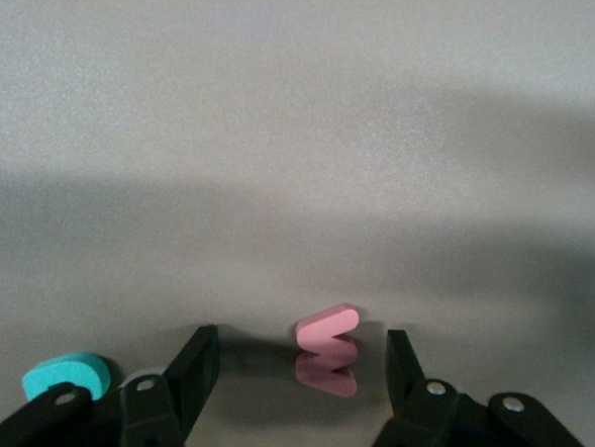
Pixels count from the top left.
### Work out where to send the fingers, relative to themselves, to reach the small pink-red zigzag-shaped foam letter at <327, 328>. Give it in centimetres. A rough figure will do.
1 cm to the right, 2 cm up, 1 cm back

